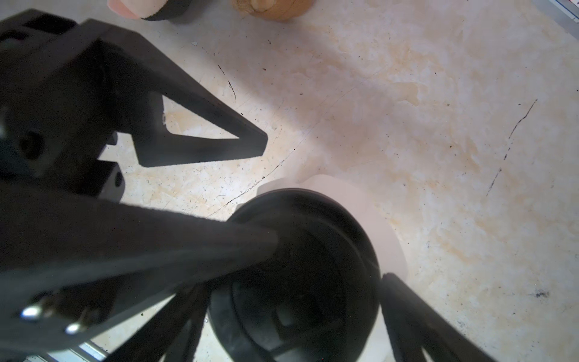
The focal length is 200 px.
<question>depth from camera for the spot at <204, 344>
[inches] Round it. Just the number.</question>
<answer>11</answer>
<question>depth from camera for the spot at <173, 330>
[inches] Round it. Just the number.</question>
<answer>3</answer>
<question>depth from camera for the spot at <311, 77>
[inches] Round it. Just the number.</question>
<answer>11</answer>
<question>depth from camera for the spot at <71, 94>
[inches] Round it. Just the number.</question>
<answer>3</answer>
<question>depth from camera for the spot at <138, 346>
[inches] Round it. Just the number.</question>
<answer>2</answer>
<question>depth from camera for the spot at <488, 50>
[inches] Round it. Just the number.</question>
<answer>11</answer>
